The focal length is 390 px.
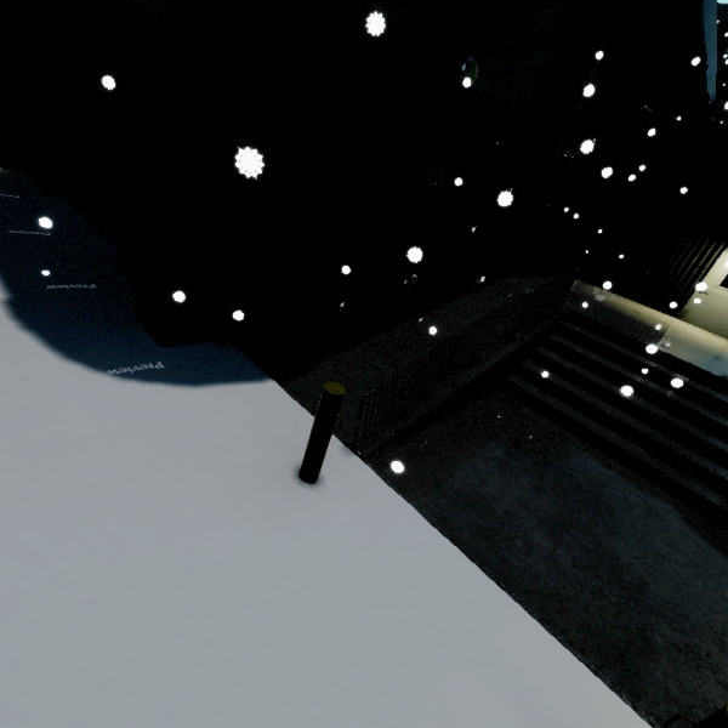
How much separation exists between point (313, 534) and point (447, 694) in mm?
1549

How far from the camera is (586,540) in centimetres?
464

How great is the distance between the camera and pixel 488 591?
11.8 ft

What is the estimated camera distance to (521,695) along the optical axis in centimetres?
290

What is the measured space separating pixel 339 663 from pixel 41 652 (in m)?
1.85

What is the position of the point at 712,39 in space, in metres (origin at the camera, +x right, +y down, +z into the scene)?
(12.96, -12.04, 14.21)

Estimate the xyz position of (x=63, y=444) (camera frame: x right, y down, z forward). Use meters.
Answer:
(-2.81, 0.76, 3.67)

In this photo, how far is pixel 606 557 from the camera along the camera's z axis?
449cm

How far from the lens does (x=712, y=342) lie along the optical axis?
34.8 ft

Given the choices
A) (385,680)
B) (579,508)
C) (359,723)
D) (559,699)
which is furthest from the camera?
(579,508)

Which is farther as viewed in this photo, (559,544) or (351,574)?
(559,544)

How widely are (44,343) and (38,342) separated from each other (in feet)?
0.23

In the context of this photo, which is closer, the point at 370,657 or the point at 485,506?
the point at 370,657

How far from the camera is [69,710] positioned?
7.21 feet

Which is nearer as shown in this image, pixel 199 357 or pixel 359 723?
pixel 359 723

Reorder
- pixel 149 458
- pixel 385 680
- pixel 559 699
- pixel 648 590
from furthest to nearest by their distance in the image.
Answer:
pixel 648 590, pixel 149 458, pixel 559 699, pixel 385 680

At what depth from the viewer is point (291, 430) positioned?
474 centimetres

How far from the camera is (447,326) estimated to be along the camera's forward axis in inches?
296

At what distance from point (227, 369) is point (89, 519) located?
263 centimetres

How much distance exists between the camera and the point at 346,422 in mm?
5214

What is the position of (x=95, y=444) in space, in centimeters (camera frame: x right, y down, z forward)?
(-258, 78, 377)

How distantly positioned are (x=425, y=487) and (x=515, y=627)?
163cm

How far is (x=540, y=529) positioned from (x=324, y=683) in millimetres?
3067
